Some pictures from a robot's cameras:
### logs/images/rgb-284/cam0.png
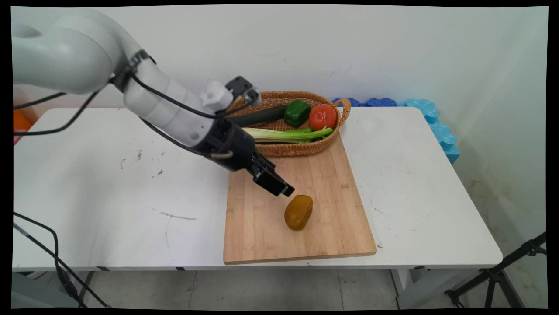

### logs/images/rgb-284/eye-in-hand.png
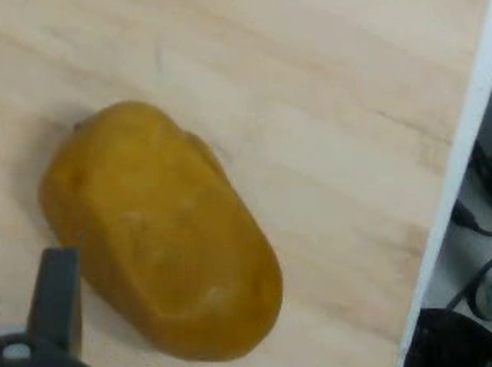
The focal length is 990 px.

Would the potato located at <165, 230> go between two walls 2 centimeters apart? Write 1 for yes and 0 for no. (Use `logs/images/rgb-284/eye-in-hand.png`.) 0
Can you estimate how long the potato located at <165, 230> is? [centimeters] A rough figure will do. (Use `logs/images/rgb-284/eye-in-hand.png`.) ~9 centimeters
